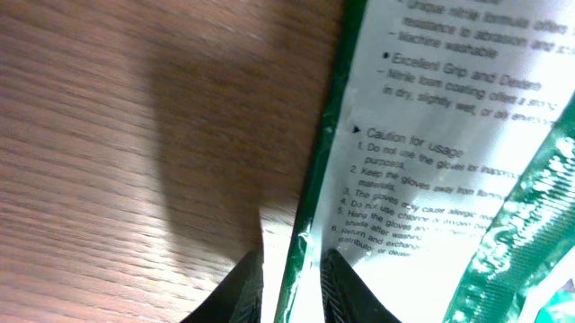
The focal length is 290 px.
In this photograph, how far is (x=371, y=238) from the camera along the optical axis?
0.094 meters

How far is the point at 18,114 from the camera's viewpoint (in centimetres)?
7.6

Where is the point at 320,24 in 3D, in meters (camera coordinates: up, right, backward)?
(0.035, 0.008, -0.074)

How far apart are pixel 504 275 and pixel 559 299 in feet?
0.090

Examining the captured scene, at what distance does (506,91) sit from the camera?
0.079m

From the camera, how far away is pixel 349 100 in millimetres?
79

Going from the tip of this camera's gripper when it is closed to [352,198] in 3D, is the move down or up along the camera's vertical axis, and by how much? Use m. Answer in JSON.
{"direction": "up", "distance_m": 0.023}

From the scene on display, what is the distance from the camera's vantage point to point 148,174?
8.4 centimetres

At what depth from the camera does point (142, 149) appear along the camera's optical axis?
81 mm

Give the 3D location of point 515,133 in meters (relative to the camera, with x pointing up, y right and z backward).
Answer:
(0.008, 0.065, -0.083)

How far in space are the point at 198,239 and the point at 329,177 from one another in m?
0.045

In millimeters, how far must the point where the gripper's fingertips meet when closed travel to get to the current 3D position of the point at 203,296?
31

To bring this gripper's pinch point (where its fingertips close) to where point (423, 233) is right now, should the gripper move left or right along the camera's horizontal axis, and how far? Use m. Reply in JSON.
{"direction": "right", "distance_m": 0.044}

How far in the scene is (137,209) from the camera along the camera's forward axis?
87mm

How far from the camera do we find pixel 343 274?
0.245ft

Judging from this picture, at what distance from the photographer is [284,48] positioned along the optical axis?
0.246 feet

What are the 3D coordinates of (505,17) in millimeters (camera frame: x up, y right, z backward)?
(37, 54, -73)

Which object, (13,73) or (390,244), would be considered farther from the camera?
(390,244)

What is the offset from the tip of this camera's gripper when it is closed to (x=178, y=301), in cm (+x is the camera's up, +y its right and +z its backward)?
(-1.4, -3.7, -0.4)

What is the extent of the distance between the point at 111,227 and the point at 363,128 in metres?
0.081

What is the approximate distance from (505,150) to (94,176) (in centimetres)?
11.9

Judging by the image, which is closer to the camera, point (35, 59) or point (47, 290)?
point (35, 59)

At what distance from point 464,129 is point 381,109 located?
0.025 m

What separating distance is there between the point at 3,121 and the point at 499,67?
0.132 metres
